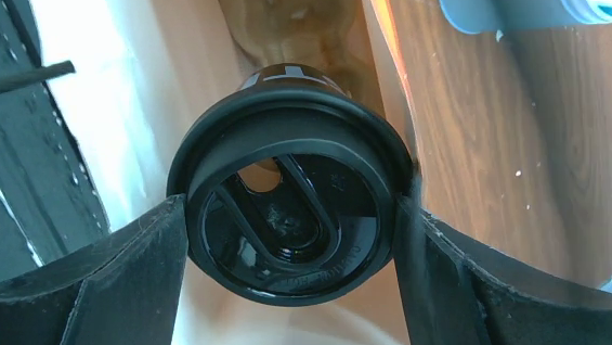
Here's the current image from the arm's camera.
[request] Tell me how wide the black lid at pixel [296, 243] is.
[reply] 79 millimetres
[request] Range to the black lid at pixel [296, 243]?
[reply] 146 millimetres
